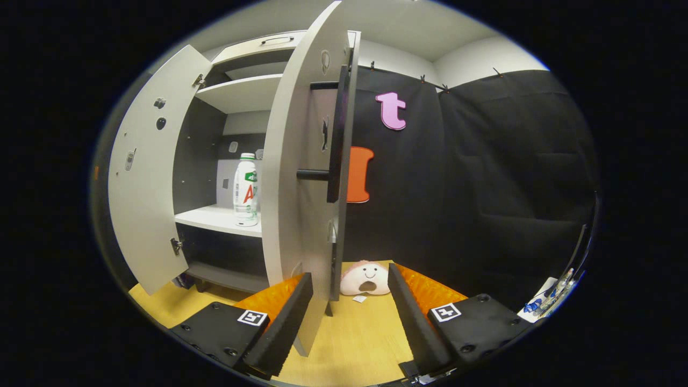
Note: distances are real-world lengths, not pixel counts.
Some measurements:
### Find the distance between the spot at pixel 425,199 and the spot at pixel 385,174.
31.1 cm

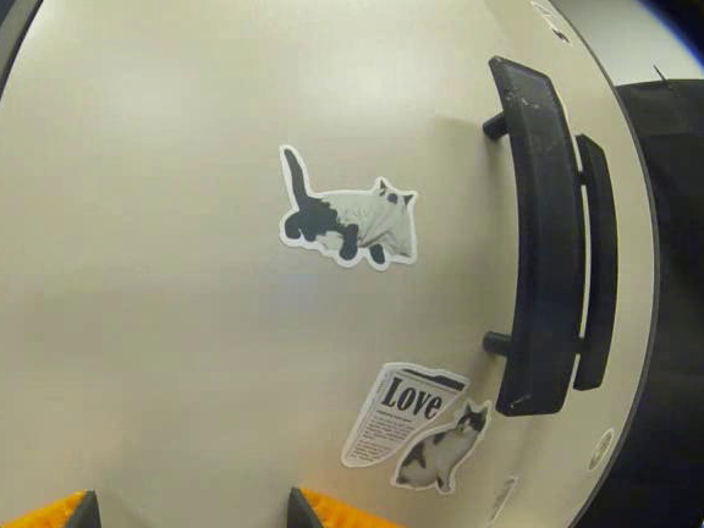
### Find the distance between the spot at pixel 322,171 and the spot at pixel 122,346.
11.0 cm

